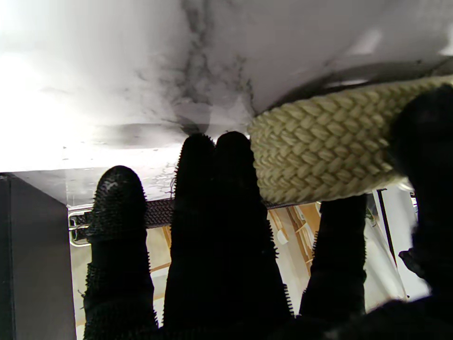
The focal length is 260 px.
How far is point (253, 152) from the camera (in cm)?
10.0
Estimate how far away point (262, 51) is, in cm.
7.0
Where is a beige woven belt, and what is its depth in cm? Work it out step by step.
Location: (318, 137)
Endpoints: (367, 86), (388, 184)
Span in the image = √((388 − 367)² + (184 − 86)²) = 100 px
Real span ≈ 3.2 cm
Distance from the camera = focal length × real span ÷ span in the image = 260 × 3.2 ÷ 100 = 8.3 cm
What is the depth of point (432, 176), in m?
0.062
